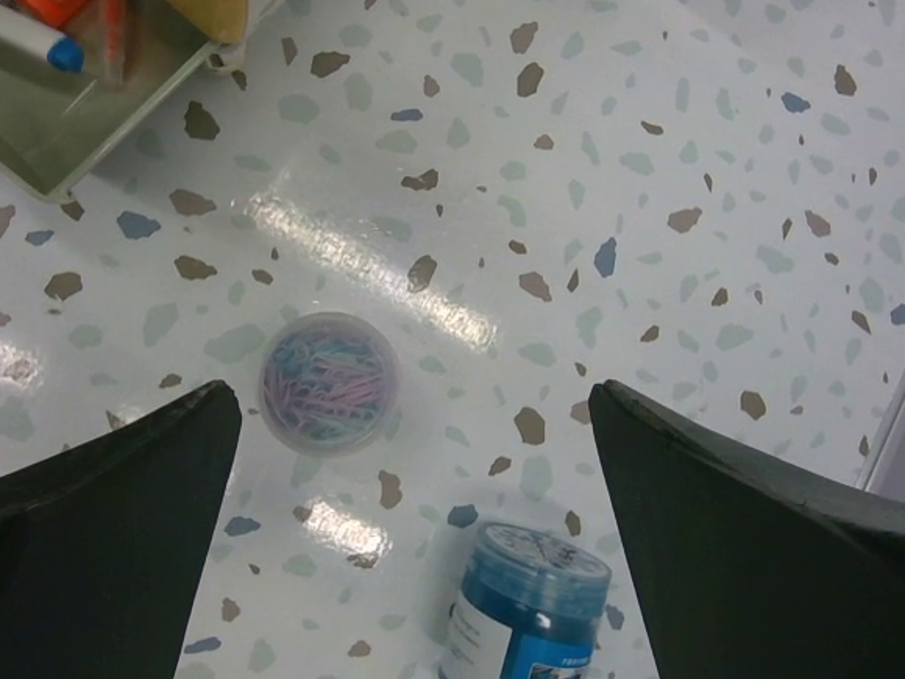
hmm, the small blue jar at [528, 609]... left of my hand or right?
Going by the photo, right.
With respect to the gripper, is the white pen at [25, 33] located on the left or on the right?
Left.
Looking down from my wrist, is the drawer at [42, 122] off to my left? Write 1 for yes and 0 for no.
1
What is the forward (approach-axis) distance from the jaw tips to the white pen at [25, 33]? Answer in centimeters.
Around 15.0 centimeters to go.
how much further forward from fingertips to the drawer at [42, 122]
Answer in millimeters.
Approximately 139 millimeters.
